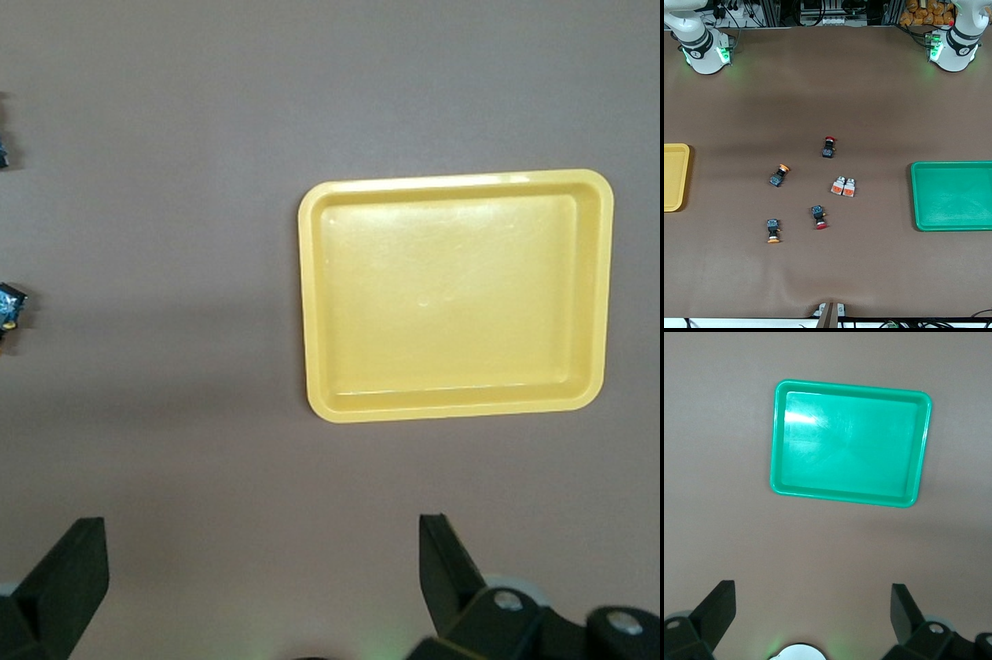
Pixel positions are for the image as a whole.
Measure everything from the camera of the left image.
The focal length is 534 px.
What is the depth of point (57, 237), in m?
0.587
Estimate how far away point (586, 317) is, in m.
0.589
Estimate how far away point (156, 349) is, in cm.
61.2
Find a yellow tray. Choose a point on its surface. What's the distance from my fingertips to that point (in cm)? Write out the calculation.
Where the fingertips would meet: at (263, 526), depth ~ 16.4 cm
Yellow tray: at (456, 297), depth ~ 60.1 cm
Forward = object depth - fingertip depth = 60.1 - 16.4 = 43.7 cm
Right of the fingertips ~ 19.0 cm
Down from the fingertips ~ -9.9 cm
Straight-line distance = sqrt(forward**2 + right**2 + down**2) = sqrt(43.7**2 + 19.0**2 + (-9.9)**2) = 48.7 cm
